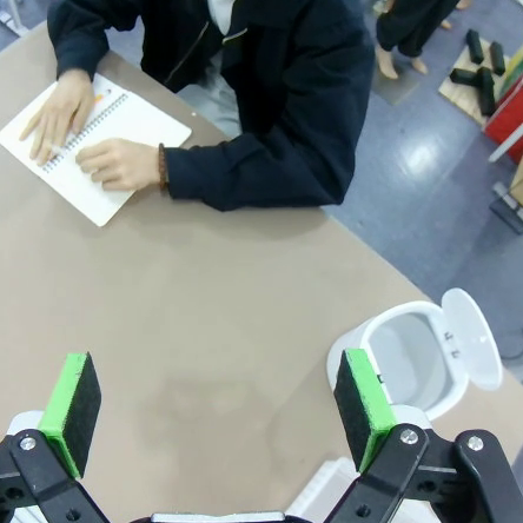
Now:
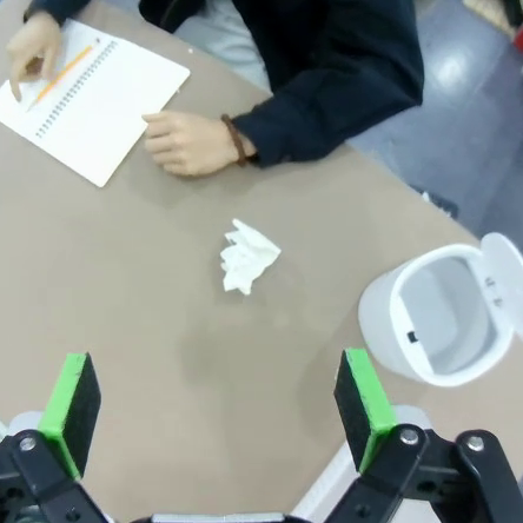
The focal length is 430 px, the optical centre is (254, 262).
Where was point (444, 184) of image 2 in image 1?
[406, 265]
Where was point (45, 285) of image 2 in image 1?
[36, 311]
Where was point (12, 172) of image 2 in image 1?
[15, 200]
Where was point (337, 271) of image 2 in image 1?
[310, 325]
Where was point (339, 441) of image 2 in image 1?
[304, 480]
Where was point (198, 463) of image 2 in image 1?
[168, 494]
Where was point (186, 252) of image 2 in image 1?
[174, 295]
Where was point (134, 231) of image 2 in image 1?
[127, 271]
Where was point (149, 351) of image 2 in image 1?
[130, 383]
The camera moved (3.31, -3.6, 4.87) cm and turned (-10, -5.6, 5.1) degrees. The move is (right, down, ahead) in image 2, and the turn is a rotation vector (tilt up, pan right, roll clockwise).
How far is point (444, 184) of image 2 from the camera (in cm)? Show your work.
Same point in image 1: (406, 265)
Lens distortion: too large to triangulate
Depth by eye ~ 147.8 cm
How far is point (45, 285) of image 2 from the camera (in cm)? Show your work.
Same point in image 1: (36, 311)
Lens distortion: too large to triangulate
Depth by eye ~ 52.6 cm
